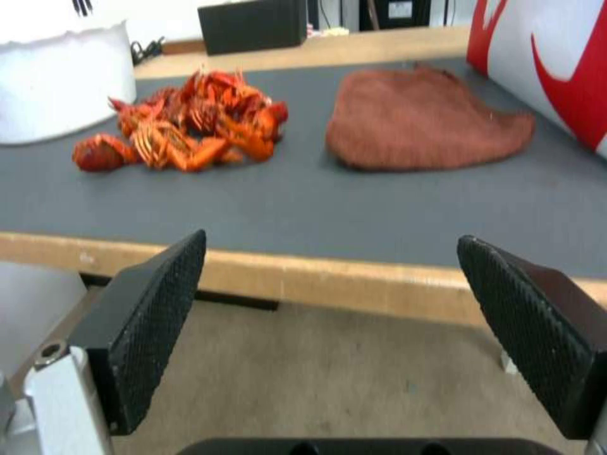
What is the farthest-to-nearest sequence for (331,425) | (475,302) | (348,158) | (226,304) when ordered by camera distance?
1. (226,304)
2. (331,425)
3. (348,158)
4. (475,302)

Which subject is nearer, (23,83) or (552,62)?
(552,62)

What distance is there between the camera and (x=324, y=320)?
1118mm

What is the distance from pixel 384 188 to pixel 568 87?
0.159 metres

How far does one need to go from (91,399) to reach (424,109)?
309mm

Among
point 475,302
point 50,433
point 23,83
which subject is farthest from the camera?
point 23,83

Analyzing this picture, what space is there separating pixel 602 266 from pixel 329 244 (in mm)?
144

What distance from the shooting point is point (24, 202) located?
0.284 meters

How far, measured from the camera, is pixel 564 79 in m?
0.243

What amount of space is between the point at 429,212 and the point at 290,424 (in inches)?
32.28

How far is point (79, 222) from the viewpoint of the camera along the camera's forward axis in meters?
0.248

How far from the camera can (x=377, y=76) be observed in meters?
0.363

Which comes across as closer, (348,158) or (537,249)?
(537,249)

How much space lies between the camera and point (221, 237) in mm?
214

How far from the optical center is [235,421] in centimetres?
91.0

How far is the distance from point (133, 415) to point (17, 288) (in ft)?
4.656

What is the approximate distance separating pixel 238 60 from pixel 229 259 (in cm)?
51.4

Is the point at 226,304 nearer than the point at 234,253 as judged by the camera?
No

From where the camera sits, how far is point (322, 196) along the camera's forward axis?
0.234m

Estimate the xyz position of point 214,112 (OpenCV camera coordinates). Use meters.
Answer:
(-0.095, -0.092, 0.323)

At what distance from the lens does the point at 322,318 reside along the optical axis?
44.56 inches

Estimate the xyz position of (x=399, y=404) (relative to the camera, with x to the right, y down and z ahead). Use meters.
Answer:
(0.279, 0.383, 0.892)

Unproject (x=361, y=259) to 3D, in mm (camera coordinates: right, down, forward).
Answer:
(34, 14, 183)
